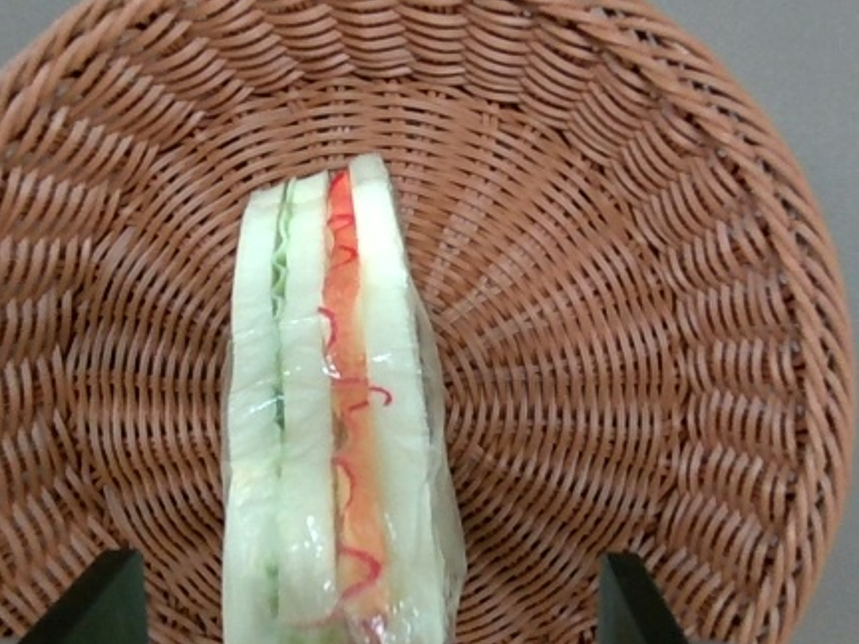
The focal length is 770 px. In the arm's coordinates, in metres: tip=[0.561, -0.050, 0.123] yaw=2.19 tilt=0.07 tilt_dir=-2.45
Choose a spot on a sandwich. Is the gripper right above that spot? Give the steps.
Sandwich: pixel (335, 450)
Where the gripper would land: (380, 547)
Error right in the picture: about -0.010 m
Error up in the picture: about 0.020 m
Picture right, in the arm's axes = (cos(yaw), sin(yaw)) = (cos(2.19), sin(2.19)) = (-0.580, 0.814)
Picture up, in the arm's axes = (-sin(yaw), cos(yaw)) = (-0.814, -0.580)
Move = error right * picture right + error up * picture up = -0.010 * (-0.580, 0.814) + 0.020 * (-0.814, -0.580) = (-0.010, -0.020) m
Goal = tip + move = (0.561, -0.050) + (-0.010, -0.020) = (0.551, -0.070) m
Distance to move = sqrt((-0.010)^2 + (-0.020)^2) = 0.022 m
Lined up (within 0.02 m)? 0.022 >= 0.02, so no
